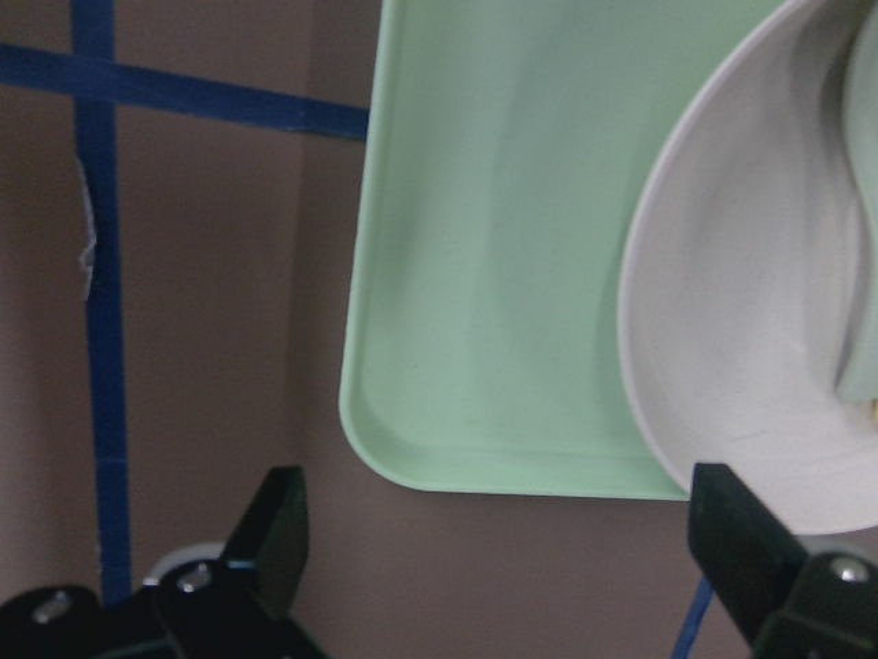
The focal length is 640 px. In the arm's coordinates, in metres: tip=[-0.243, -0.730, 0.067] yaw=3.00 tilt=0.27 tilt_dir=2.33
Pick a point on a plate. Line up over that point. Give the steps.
Plate: pixel (745, 264)
Where the gripper would land: (448, 375)
Gap right in the picture: about 0.105 m
Gap up in the picture: about 0.032 m
Picture right, in the arm's axes = (cos(yaw), sin(yaw)) = (cos(3.00), sin(3.00)) = (-0.990, 0.141)
Picture up, in the arm's axes = (-sin(yaw), cos(yaw)) = (-0.141, -0.990)
Move = gap right * picture right + gap up * picture up = 0.105 * (-0.990, 0.141) + 0.032 * (-0.141, -0.990) = (-0.108, -0.017) m
Goal = tip + move = (-0.243, -0.730) + (-0.108, -0.017) = (-0.351, -0.747) m
Length of the move = sqrt((-0.108)^2 + (-0.017)^2) = 0.109 m
Lined up before moving (within 0.02 m)? 0.109 >= 0.02, so no
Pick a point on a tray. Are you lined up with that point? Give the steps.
Tray: pixel (526, 116)
Where the gripper would land: (448, 375)
Gap right in the picture: about 0.026 m
Gap up in the picture: about 0.082 m
Picture right, in the arm's axes = (cos(yaw), sin(yaw)) = (cos(3.00), sin(3.00)) = (-0.990, 0.141)
Picture up, in the arm's axes = (-sin(yaw), cos(yaw)) = (-0.141, -0.990)
Move = gap right * picture right + gap up * picture up = 0.026 * (-0.990, 0.141) + 0.082 * (-0.141, -0.990) = (-0.037, -0.078) m
Goal = tip + move = (-0.243, -0.730) + (-0.037, -0.078) = (-0.280, -0.808) m
Length of the move = sqrt((-0.037)^2 + (-0.078)^2) = 0.086 m
Lined up (within 0.02 m)? 0.086 >= 0.02, so no
